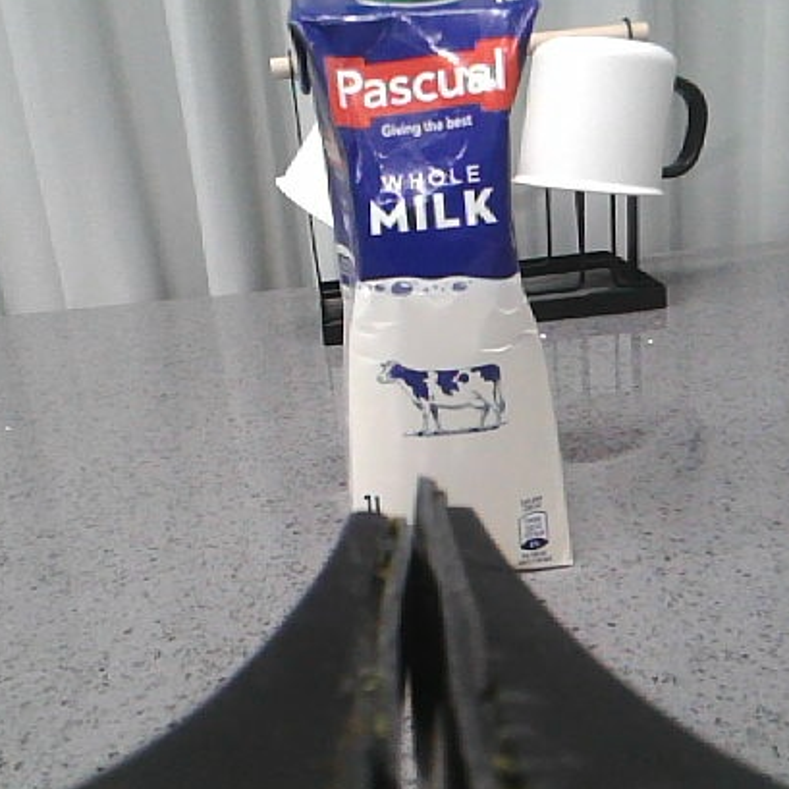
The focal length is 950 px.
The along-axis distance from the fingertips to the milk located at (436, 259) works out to 17.2 cm.
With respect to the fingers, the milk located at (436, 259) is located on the right.
